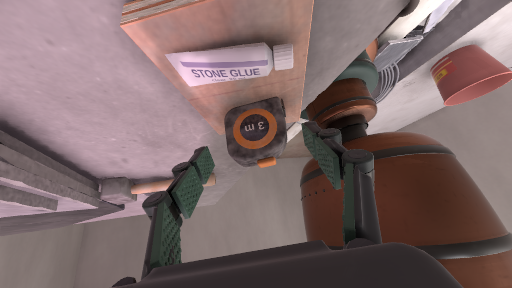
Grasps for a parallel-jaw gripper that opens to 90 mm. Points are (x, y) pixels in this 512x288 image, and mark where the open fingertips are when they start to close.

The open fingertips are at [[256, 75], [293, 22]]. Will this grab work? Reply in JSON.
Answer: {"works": true}

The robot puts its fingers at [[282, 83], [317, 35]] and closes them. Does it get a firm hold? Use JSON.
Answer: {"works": false, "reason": "misses"}

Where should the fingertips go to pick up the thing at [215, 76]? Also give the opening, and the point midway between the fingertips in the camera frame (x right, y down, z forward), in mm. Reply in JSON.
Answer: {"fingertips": [[226, 29], [243, 81]], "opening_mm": 51, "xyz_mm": [-16, -67, 144]}

